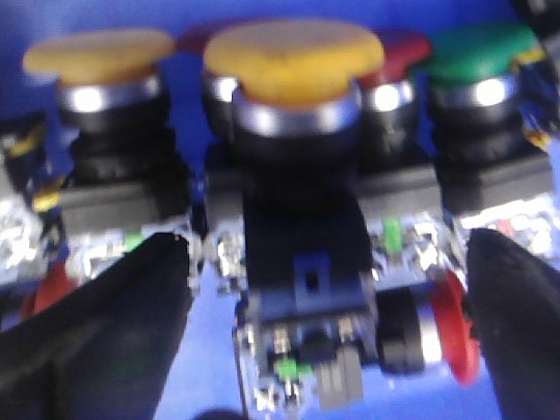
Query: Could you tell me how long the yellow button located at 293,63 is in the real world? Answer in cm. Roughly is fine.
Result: 4 cm
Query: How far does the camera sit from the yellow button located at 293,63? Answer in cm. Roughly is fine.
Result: 11 cm
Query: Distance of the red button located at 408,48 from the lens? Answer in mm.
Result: 136 mm
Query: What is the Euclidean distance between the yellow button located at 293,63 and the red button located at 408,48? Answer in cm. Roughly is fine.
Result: 4 cm
